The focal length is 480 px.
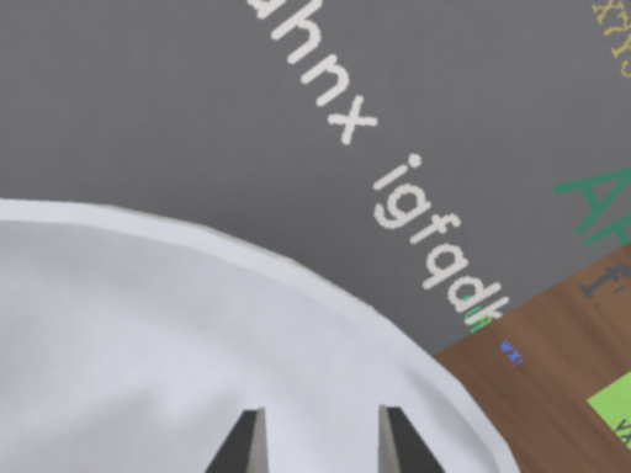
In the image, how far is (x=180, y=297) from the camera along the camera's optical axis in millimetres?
113

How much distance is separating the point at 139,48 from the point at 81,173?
3.2 centimetres

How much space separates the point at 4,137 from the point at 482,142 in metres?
0.110

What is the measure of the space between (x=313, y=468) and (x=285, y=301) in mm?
65

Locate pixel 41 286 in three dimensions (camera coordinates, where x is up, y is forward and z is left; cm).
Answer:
(-1.1, 10.9, 6.2)

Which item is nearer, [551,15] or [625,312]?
[551,15]

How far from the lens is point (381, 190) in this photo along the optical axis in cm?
11.6

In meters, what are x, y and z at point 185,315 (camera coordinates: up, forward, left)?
(-0.020, 0.119, 0.032)

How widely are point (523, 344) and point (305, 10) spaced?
0.102 m

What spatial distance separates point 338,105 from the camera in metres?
0.109

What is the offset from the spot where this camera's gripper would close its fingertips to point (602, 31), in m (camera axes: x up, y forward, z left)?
(0.082, 0.018, -0.061)

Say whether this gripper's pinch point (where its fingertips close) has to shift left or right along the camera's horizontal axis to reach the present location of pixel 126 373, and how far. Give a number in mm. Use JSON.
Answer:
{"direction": "left", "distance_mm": 51}

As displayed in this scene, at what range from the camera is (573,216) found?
119 mm

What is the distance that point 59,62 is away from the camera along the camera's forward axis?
10.5 cm

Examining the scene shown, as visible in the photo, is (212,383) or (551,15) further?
(212,383)

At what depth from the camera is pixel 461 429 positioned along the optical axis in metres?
0.093

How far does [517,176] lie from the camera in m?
0.115

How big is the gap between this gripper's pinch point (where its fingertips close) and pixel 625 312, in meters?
0.094

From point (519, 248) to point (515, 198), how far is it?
1.3 cm

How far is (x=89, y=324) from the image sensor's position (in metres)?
0.121

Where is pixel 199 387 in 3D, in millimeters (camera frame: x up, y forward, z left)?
(-41, 129, 31)

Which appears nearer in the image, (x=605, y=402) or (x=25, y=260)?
(x=25, y=260)

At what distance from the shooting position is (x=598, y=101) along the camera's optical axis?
0.359ft

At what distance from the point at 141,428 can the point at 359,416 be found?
61mm
